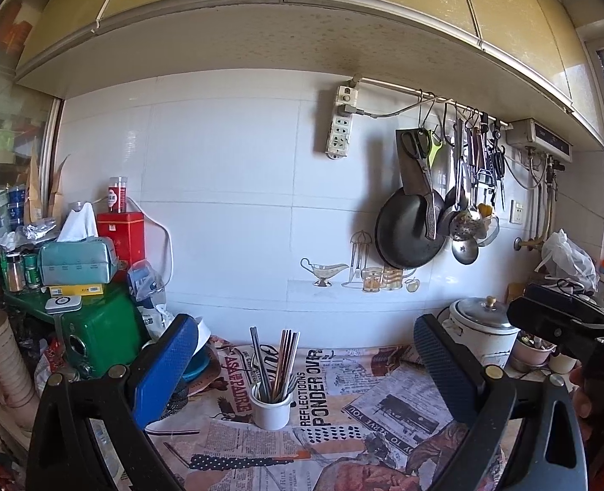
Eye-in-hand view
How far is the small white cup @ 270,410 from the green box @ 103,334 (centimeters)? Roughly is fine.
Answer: 39 cm
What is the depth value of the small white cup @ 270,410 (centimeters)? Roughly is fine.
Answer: 44 cm
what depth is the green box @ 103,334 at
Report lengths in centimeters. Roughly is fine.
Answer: 41 cm
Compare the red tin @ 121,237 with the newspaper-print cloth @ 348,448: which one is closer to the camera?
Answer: The newspaper-print cloth
